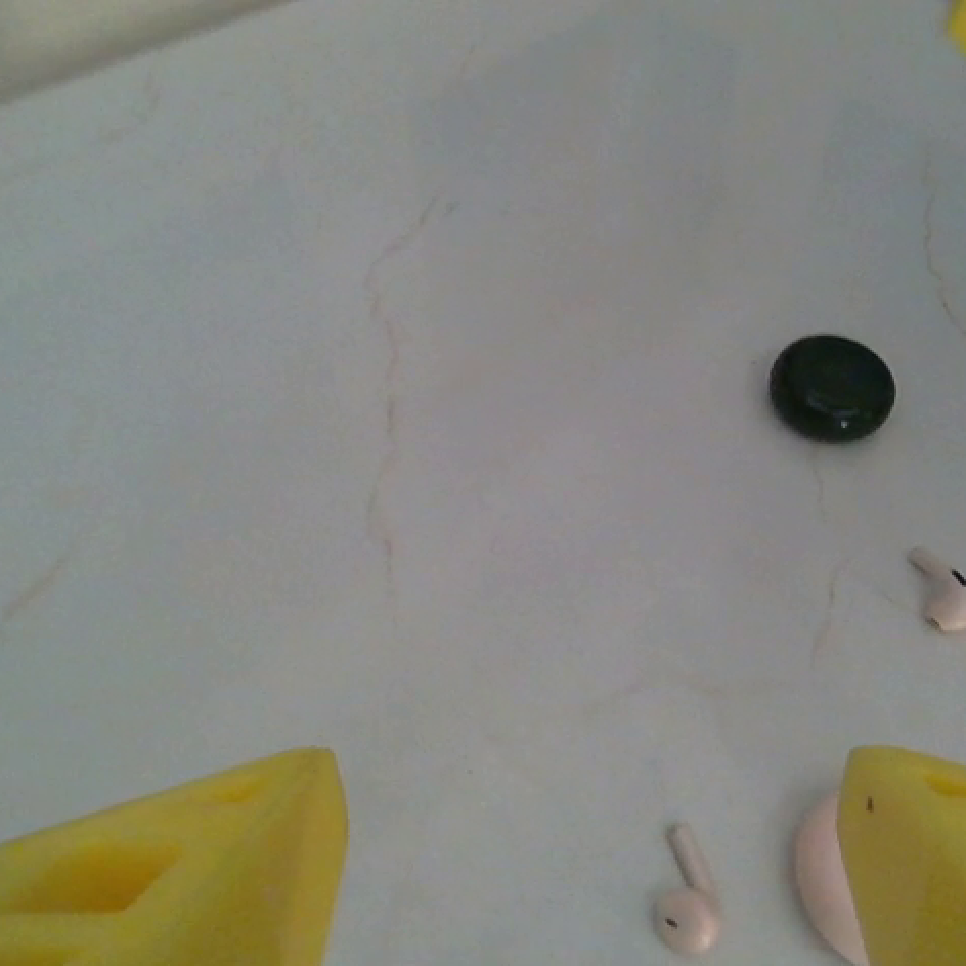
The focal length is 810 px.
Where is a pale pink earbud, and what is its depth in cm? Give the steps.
Location: (950, 608)
Opposite edges: (938, 559), (956, 630)
Size in the image = sqrt((956 - 938)^2 + (630 - 559)^2) = 73 px
Real size: about 2.6 cm
Depth = focal length * real size / size in the image = 810 * 2.6 / 73 = 28.8 cm
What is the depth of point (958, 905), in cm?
6.7
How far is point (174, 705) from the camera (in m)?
0.24
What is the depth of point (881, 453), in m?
0.32
